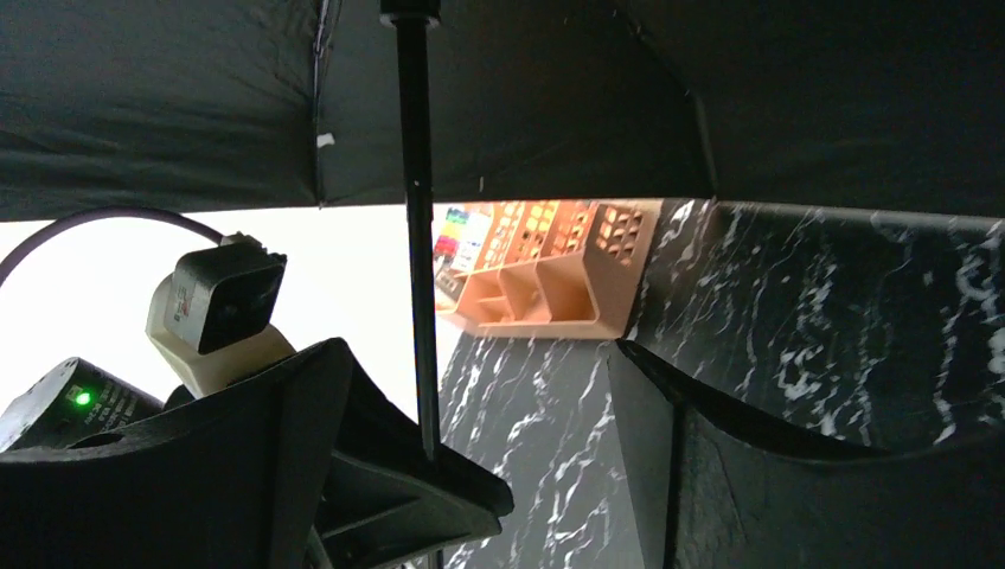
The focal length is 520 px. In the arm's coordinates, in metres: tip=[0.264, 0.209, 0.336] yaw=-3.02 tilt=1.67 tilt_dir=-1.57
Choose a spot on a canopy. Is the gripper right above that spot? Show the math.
Canopy: pixel (814, 103)
Going straight down, the gripper lands: below the image
Gap right in the image ~ 0.134 m
Gap up in the image ~ 0.287 m
Image right, in the arm's axes = (cos(yaw), sin(yaw)) = (cos(-3.02), sin(-3.02)) = (-0.993, -0.121)
Image up, in the arm's axes = (-sin(yaw), cos(yaw)) = (0.121, -0.993)
Move = gap right * image right + gap up * image up = 0.134 * (-0.993, -0.121) + 0.287 * (0.121, -0.993) = (-0.098, -0.301) m
Target = tip + move = (0.264, 0.209) + (-0.098, -0.301) = (0.166, -0.092) m
Length of the move = sqrt((-0.098)**2 + (-0.301)**2) = 0.317 m
Lined up (within 0.02 m)? 0.317 >= 0.02, so no
